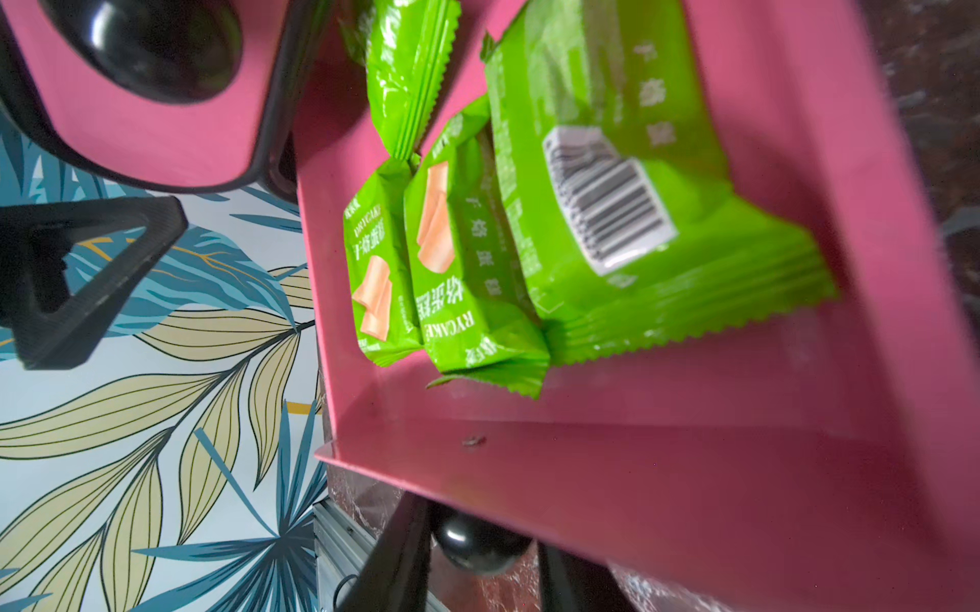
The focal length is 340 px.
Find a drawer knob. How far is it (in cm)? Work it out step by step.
Pixel: (479, 540)
Edges: (435, 529), (515, 560)
Size in the image = √((515 - 435)² + (560 - 529)²) = 86 px
Real size ≈ 1.9 cm
Distance = focal length · real size / size in the image = 340 · 1.9 / 86 = 7.5 cm
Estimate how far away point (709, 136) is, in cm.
6.7
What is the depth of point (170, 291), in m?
0.47
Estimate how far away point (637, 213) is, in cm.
6.3
